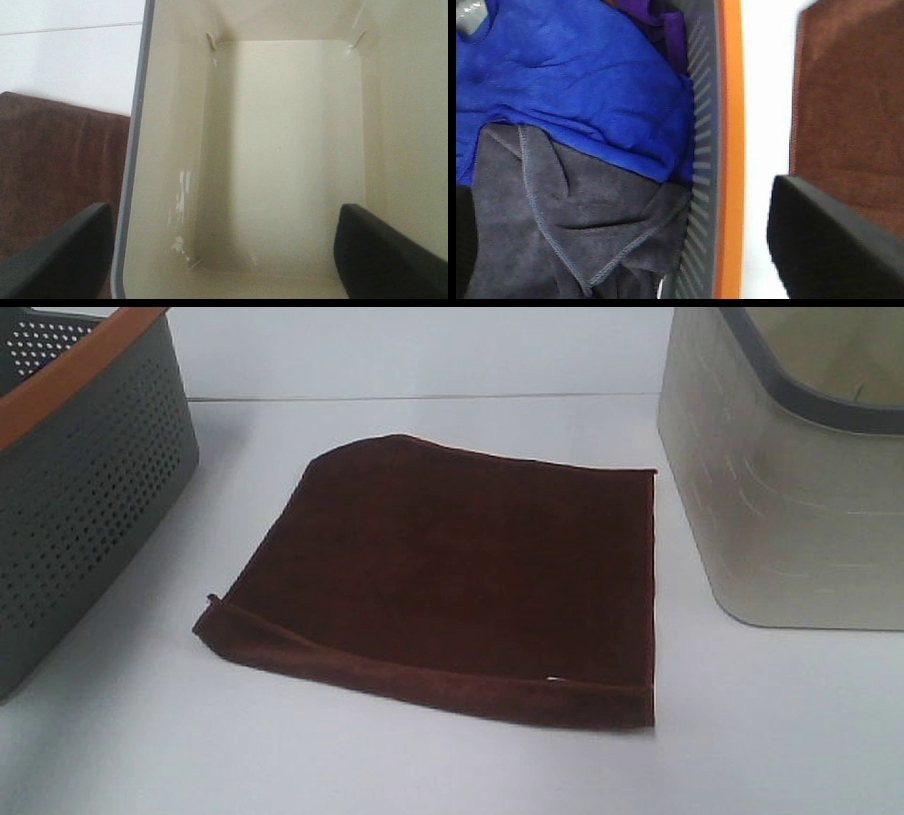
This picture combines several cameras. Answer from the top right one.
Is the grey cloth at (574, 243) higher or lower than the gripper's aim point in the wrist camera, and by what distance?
Down by 166 millimetres.
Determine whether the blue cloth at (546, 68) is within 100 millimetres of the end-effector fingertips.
No.
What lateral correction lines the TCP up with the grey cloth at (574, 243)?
Left by 32 millimetres.
